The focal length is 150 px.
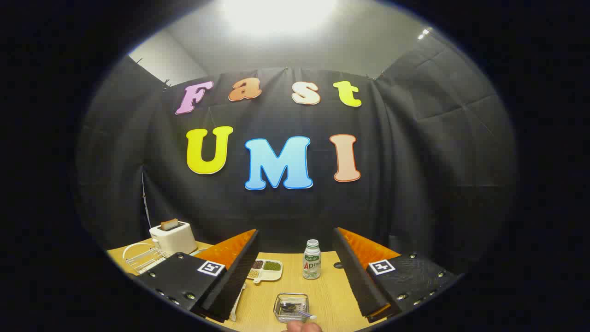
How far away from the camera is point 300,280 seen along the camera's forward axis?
39.3 centimetres

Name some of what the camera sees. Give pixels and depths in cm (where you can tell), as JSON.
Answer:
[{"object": "bottle", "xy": [311, 259], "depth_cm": 37.6}, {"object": "wire basket", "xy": [291, 307]}, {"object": "dish rack", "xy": [143, 258]}, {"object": "divided tray", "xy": [266, 269], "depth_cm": 44.4}, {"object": "wooden table", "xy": [332, 295]}]

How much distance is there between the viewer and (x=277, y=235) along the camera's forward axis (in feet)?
2.295

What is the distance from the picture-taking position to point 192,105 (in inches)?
28.44

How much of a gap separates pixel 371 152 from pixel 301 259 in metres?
0.708

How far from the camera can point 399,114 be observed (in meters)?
0.696

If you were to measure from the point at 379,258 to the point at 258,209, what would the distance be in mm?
694

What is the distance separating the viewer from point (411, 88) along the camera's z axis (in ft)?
1.915

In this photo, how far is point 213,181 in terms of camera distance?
69.9 cm

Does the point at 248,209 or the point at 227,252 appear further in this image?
the point at 248,209

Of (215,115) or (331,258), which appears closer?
(331,258)

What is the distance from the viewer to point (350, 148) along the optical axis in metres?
0.757

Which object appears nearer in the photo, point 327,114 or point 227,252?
point 227,252

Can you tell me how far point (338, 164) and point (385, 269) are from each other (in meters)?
0.714

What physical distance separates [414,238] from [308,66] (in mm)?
1399

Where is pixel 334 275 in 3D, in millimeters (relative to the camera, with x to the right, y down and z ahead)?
(129, 426, 407)

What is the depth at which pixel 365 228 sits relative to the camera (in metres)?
0.727

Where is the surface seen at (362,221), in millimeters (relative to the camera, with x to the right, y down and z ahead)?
(342, 305, 730)
